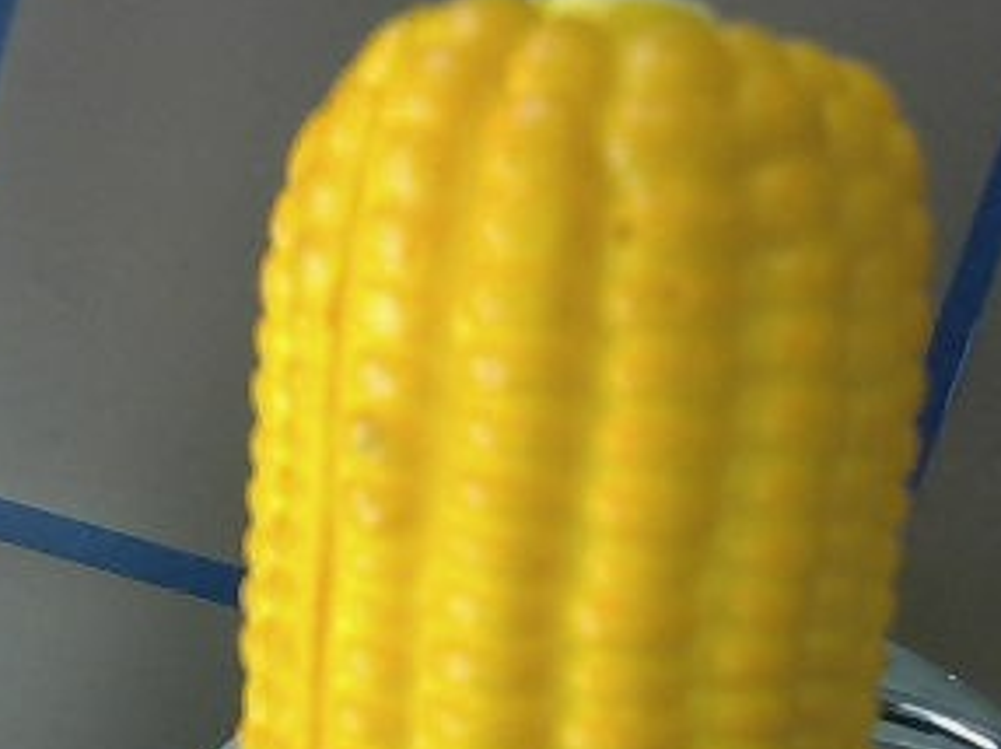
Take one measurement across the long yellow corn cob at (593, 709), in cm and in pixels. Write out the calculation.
True span ~ 4.7 cm
Edges: (247, 687), (869, 727)
Span in the image = sqrt((869 - 247)**2 + (727 - 687)**2) = 623 px
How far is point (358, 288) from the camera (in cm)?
10.8
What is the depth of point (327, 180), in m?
0.11
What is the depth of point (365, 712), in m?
0.12
